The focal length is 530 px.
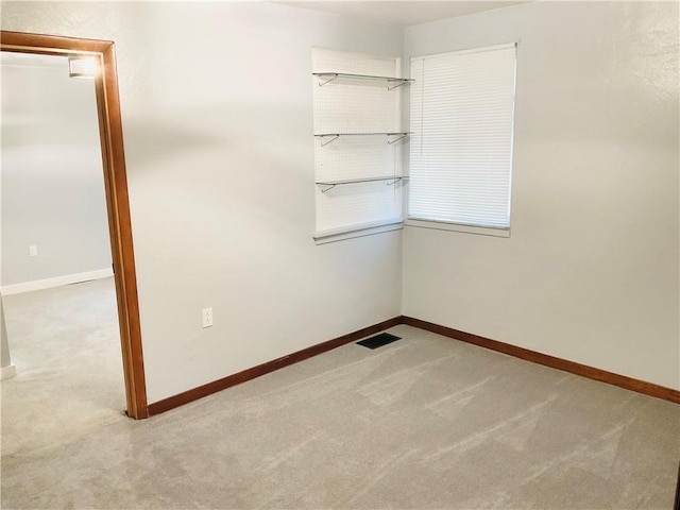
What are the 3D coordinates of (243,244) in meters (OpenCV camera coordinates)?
(-0.59, -0.06, 3.28)

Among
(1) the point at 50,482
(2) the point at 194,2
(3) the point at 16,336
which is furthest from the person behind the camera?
(3) the point at 16,336

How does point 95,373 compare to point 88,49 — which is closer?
point 88,49

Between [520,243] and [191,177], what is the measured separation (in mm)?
2168

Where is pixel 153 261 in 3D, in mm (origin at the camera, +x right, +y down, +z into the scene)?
(-1011, 37, 2885)

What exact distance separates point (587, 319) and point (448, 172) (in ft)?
4.59

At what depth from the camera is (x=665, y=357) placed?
120 inches

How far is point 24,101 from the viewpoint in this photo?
5.40 m

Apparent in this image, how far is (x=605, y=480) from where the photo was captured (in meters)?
2.34

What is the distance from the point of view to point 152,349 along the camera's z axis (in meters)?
2.96

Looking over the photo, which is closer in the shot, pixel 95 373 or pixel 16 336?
pixel 95 373

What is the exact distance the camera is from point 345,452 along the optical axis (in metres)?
2.60

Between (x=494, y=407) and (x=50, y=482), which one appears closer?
(x=50, y=482)

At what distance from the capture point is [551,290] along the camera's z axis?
349 centimetres

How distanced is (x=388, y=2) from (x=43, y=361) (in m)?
3.35

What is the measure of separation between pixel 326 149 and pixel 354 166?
0.31 meters

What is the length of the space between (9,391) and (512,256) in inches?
132

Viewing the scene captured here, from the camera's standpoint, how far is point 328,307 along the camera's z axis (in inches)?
152

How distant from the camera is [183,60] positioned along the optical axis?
285 cm

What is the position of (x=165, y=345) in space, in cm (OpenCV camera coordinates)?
(-99, 51, 301)

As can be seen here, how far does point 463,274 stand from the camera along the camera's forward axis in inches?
156

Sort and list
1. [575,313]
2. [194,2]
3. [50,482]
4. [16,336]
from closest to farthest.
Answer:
[50,482] < [194,2] < [575,313] < [16,336]

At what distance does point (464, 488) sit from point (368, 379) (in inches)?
46.0
